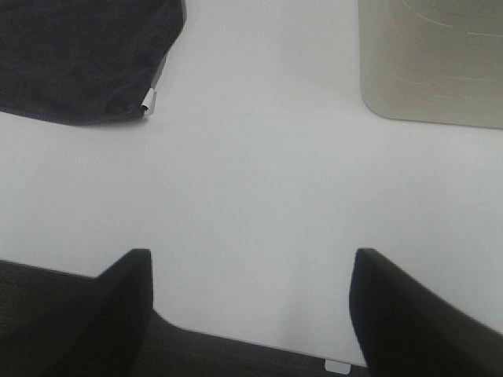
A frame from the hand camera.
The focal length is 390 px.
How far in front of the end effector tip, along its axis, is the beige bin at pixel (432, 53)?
about 21.3 cm
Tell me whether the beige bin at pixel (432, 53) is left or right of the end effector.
right
